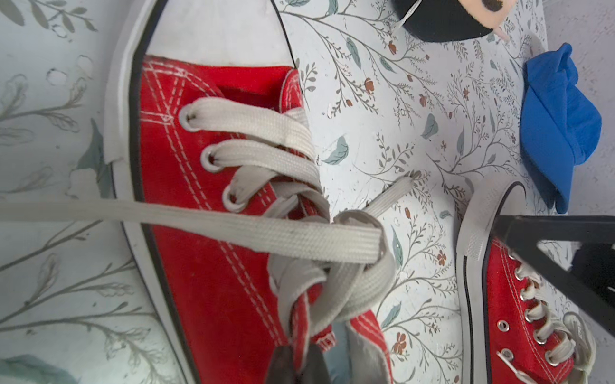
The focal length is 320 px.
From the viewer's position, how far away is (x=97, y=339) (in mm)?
120

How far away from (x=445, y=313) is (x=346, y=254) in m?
0.21

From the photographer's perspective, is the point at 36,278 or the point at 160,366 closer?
the point at 36,278

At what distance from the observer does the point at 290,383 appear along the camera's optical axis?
0.243ft

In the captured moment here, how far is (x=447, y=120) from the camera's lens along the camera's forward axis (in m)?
0.30

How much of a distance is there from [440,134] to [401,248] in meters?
0.12

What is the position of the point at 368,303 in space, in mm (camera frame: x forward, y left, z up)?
(106, -20, -34)

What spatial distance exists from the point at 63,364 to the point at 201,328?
4.7cm

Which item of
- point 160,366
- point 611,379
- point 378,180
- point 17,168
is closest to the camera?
point 17,168

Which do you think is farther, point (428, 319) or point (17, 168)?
point (428, 319)

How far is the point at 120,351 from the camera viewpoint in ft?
0.41

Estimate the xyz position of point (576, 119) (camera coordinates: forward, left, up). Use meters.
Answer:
(0.514, -0.436, 0.110)

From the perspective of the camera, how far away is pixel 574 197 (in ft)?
2.04

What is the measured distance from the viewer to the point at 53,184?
115 millimetres

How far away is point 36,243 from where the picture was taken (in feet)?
0.36

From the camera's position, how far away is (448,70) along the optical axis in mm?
311

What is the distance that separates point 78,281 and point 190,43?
9.4 centimetres
